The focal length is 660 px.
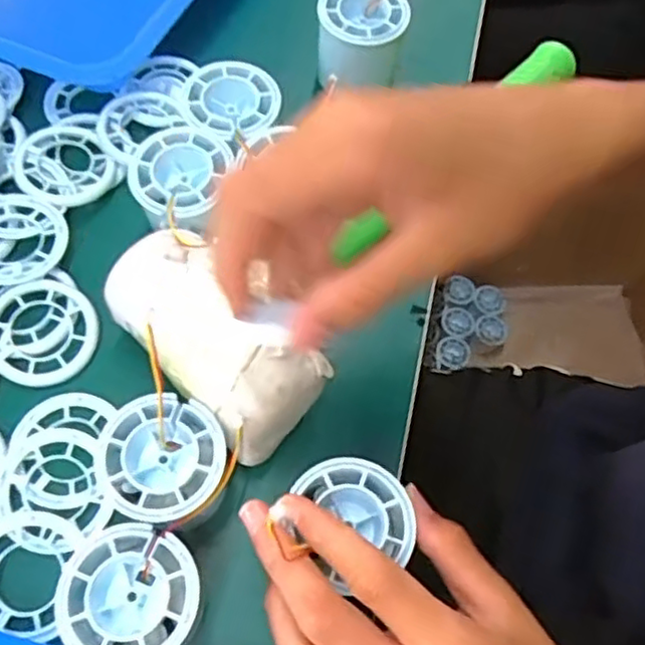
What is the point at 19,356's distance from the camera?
0.35 meters

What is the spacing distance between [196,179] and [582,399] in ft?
1.13

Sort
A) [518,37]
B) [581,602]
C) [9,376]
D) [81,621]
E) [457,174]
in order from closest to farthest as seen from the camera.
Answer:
[457,174] < [81,621] < [9,376] < [581,602] < [518,37]

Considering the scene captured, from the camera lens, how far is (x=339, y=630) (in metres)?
0.25

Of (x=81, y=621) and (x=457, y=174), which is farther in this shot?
(x=81, y=621)

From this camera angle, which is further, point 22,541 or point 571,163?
point 22,541

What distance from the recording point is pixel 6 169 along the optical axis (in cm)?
38.6

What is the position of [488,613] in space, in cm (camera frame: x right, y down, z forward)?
(6.8, 11.9, 27.0)

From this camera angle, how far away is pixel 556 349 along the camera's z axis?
1.14 m

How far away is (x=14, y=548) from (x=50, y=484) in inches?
1.28

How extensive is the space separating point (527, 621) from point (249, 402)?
0.15 m

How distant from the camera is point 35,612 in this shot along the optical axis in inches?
11.77

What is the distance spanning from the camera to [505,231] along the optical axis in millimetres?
230

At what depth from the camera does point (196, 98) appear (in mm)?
376

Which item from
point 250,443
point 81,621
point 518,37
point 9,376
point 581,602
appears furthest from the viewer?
point 518,37

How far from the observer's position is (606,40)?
796 millimetres

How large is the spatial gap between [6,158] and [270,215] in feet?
0.82

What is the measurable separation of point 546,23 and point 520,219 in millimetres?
689

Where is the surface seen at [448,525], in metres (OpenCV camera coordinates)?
(0.055, 0.088, 0.287)

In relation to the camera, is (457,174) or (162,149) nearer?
(457,174)

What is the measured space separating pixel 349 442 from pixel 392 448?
0.077 feet

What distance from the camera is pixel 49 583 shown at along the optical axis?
1.010 feet

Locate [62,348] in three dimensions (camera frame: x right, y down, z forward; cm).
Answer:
(-13.8, 1.4, 35.0)
